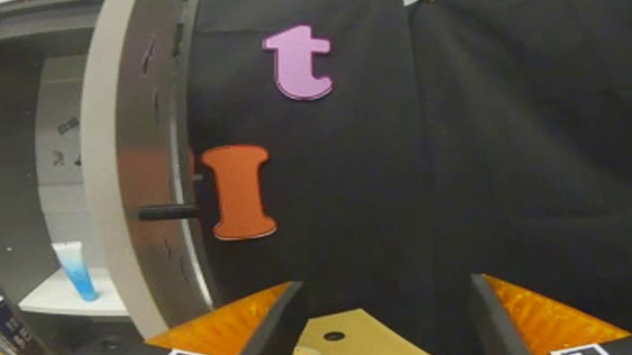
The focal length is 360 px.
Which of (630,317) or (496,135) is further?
(496,135)

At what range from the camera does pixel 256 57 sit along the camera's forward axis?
94.2 centimetres

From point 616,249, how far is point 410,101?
2.570 ft

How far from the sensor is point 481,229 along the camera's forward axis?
97.8cm

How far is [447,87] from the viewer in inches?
41.67

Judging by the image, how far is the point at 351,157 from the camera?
1007mm

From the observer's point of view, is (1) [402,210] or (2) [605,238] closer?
(2) [605,238]

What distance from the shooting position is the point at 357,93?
101.8 centimetres

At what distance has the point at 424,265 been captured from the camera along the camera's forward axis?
109.1 cm

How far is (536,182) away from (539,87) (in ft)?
0.931

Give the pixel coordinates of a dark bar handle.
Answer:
[167,211]

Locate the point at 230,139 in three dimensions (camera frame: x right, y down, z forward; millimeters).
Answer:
(-231, -95, 927)

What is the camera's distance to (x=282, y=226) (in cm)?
96.3

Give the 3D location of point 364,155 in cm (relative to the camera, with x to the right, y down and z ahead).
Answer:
(14.0, -6.3, 101.8)

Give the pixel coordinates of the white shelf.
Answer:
[49,293]

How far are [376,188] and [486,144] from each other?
35.5cm

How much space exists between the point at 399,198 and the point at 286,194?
1.143 feet

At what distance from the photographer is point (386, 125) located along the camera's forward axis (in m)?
1.047
